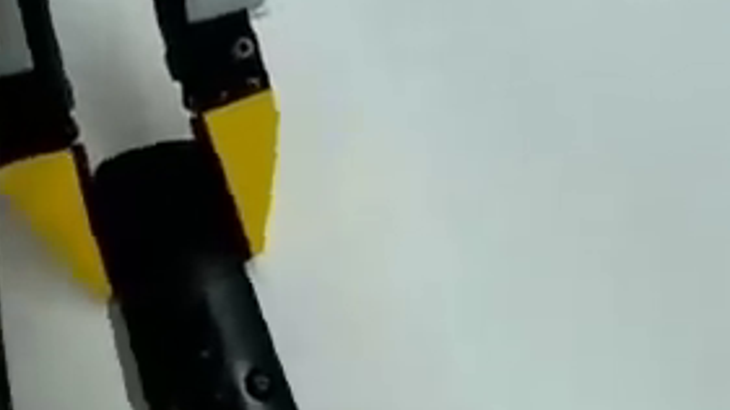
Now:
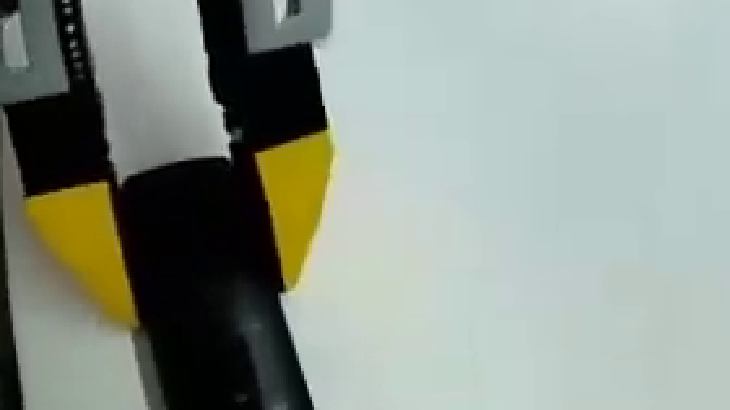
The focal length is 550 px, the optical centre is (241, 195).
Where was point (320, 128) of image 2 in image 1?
[262, 89]
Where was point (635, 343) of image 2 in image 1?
[639, 312]
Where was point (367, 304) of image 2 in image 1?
[344, 277]
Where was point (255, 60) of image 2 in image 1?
[196, 30]
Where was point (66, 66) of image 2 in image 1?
[30, 47]
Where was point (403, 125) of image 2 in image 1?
[382, 104]
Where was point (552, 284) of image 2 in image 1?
[543, 252]
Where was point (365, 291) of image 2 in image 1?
[341, 265]
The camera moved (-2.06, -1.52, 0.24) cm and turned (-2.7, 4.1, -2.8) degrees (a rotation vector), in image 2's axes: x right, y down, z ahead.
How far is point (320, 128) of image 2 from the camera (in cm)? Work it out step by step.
Match in image 1: (262, 89)
Lens distortion: small
With the camera's turn undone = (262, 89) rotated by (2.7, -4.1, 2.8) degrees = (228, 62)
Parallax in x = 228 - 320 = -92 px
Pixels from centre = 228 - 241 = -13 px
Depth = (focal length × move right - pixels from centre × move ahead) / parallax = (550 × (-2.06) - (-13) × 0.24) / (-92) = (-1133 - (-3.12)) / (-92) = -1129.88 / (-92) = 12.3 cm
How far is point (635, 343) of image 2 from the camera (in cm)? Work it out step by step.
Match in image 1: (639, 312)
Lens distortion: too large to triangulate
Depth ≈ 15.8 cm
